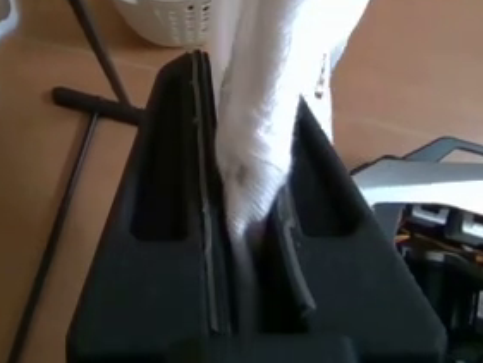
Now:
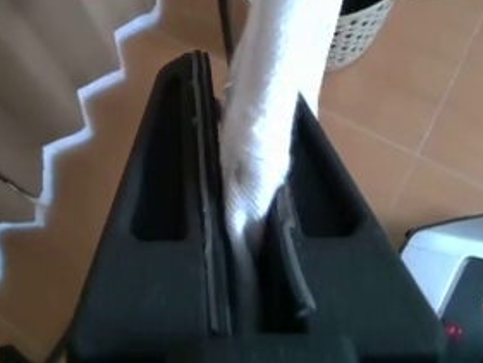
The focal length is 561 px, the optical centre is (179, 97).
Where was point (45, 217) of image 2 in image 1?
out of view
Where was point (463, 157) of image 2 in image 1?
[347, 97]
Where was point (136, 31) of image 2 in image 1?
out of view
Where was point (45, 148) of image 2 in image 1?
out of view
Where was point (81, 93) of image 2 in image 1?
out of view
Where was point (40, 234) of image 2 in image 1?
out of view
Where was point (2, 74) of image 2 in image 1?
out of view
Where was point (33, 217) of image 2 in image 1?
out of view
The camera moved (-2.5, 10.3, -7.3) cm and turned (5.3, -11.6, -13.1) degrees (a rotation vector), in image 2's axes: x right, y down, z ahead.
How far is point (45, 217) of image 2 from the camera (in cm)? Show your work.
Same point in image 1: out of view, so can't triangulate
Depth by eye ≈ 139.1 cm
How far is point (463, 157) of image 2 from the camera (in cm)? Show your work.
Same point in image 1: (347, 97)
Lens distortion: small
With the camera's turn undone = (347, 97) rotated by (-5.3, 11.6, 13.1) degrees = (470, 207)
Shift in y = 207 - 157 = 50 px
Pixels from centre = 207 - 97 = 110 px
Depth = (focal length * move down - pixels from centre * move ahead) / shift = (561 * 10.3 - 110 * (-7.3)) / 50 = (5778.3 - (-803)) / 50 = 6581.3 / 50 = 131.6 cm
